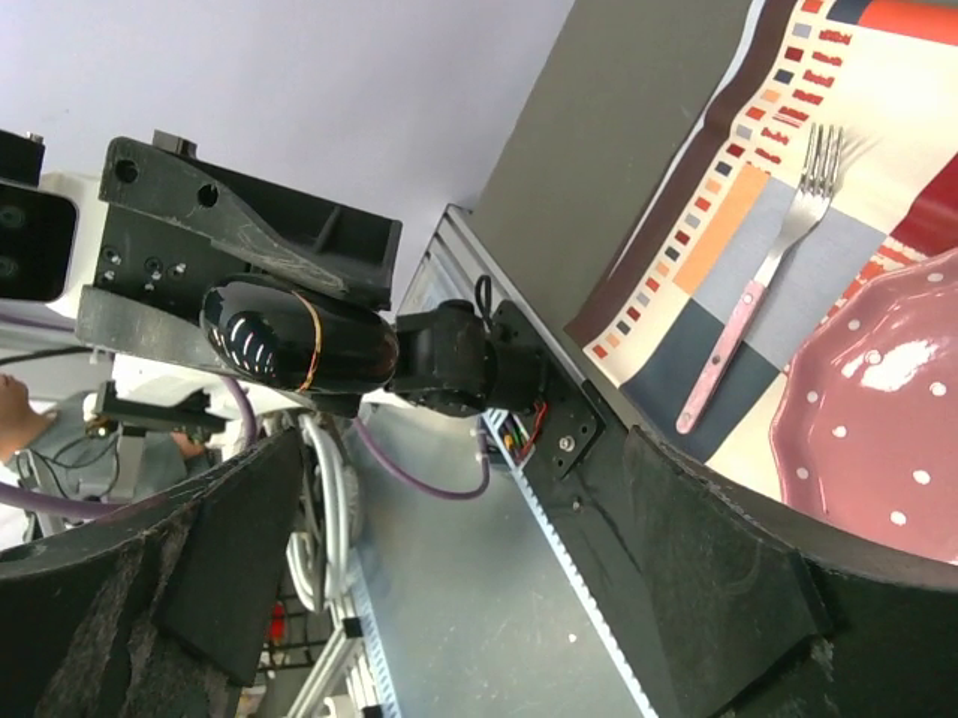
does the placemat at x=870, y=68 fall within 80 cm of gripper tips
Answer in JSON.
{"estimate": true}
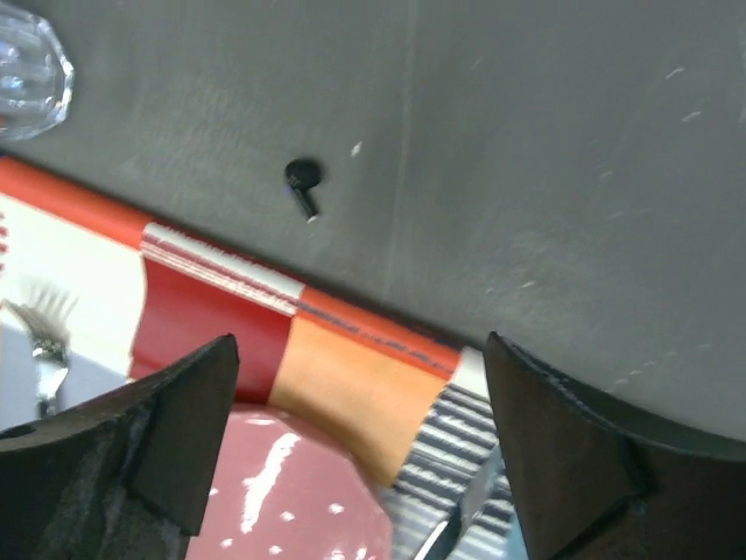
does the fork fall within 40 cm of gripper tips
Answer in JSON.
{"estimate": true}
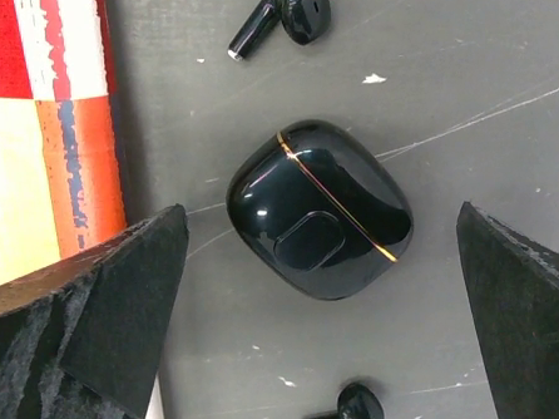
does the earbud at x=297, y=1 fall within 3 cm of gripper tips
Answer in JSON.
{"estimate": false}
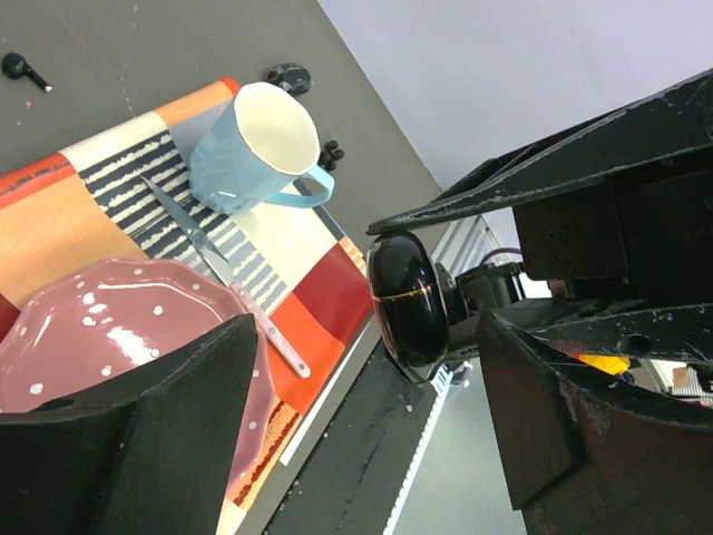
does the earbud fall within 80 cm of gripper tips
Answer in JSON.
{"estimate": true}
